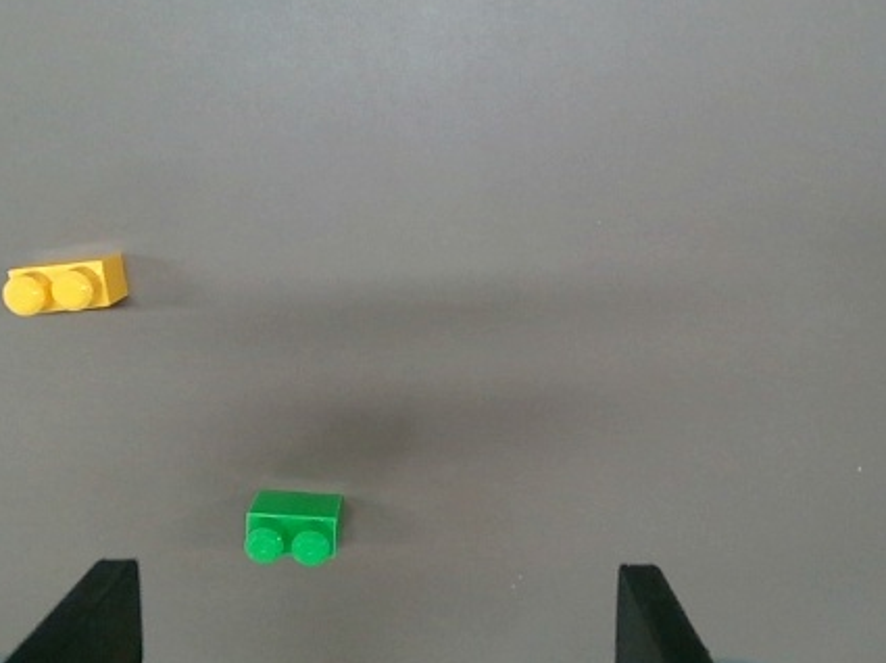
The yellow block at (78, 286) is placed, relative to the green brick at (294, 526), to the left in this shot.
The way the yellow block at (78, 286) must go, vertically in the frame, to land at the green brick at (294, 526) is down.
